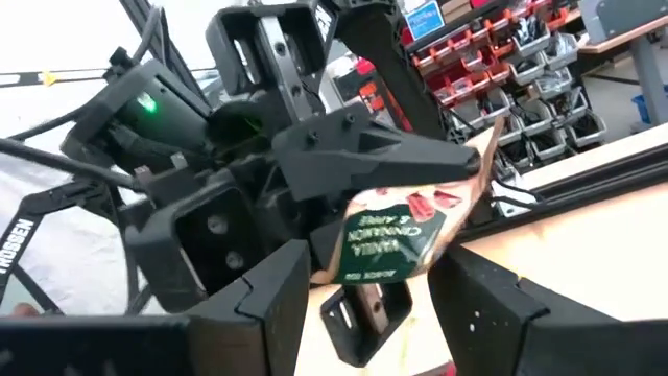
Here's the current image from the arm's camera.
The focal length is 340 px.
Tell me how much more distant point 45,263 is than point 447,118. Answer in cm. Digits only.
129.0
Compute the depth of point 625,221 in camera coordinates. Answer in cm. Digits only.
41.3
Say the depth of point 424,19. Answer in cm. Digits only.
177.5
